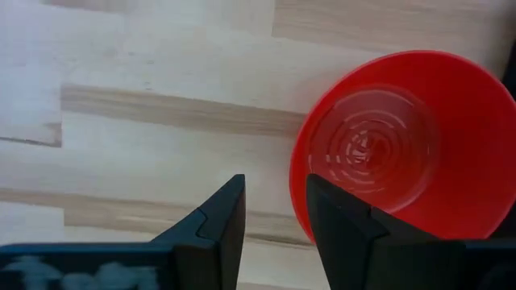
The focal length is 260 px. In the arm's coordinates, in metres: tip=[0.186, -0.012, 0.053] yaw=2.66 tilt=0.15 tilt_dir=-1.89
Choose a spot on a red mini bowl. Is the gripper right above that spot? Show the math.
Red mini bowl: pixel (396, 145)
Where the gripper would land: (274, 149)
Error right in the picture ~ 0.081 m
Error up in the picture ~ 0.004 m
Picture right, in the arm's axes = (cos(yaw), sin(yaw)) = (cos(2.66), sin(2.66)) = (-0.886, 0.463)
Picture up, in the arm's axes = (-sin(yaw), cos(yaw)) = (-0.463, -0.886)
Move = error right * picture right + error up * picture up = 0.081 * (-0.886, 0.463) + 0.004 * (-0.463, -0.886) = (-0.074, 0.034) m
Goal = tip + move = (0.186, -0.012) + (-0.074, 0.034) = (0.112, 0.022) m
Length of the move = sqrt((-0.074)**2 + 0.034**2) = 0.081 m
Lined up (within 0.02 m)? 0.081 >= 0.02, so no
